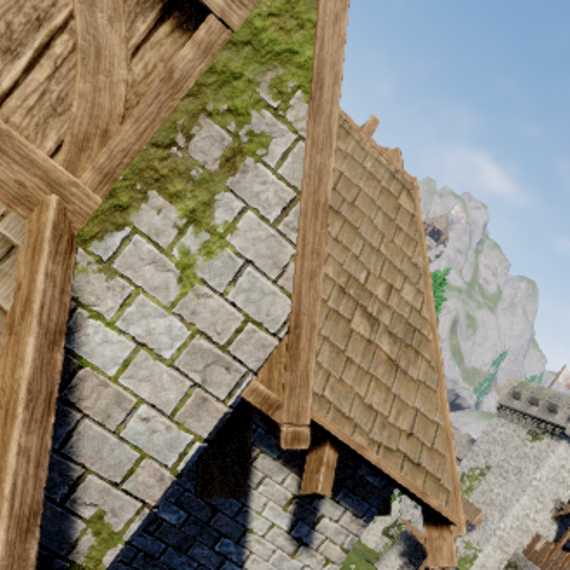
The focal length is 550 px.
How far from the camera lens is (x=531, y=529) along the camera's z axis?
42.1 metres

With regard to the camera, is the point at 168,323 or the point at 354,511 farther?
the point at 354,511

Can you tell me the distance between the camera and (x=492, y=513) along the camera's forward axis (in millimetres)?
43419

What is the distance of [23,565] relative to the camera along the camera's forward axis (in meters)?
1.69

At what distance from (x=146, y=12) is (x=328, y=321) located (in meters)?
3.74

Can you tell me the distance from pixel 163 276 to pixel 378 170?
527cm

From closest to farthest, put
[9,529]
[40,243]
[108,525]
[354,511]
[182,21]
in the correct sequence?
[9,529]
[40,243]
[108,525]
[182,21]
[354,511]

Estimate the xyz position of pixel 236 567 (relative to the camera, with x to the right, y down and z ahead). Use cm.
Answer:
(-51, 298, 551)

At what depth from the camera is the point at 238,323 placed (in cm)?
243

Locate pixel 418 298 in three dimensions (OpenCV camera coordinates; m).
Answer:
(1.60, 0.20, 6.57)

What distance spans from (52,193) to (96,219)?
0.60 feet

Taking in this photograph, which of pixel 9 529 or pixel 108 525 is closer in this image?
pixel 9 529

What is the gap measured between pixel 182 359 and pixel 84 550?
0.93 metres

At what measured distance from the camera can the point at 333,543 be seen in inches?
225

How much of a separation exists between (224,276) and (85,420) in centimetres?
84

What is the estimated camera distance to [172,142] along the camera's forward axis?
2.37 meters

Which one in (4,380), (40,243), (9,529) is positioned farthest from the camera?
(40,243)

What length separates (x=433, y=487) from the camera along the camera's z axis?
549 centimetres

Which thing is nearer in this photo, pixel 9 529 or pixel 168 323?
pixel 9 529

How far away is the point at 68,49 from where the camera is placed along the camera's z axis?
2.39 metres

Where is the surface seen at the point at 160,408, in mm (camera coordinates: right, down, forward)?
(-534, 542, 2366)

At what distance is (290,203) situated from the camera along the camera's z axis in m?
2.47

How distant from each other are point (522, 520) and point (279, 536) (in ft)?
145
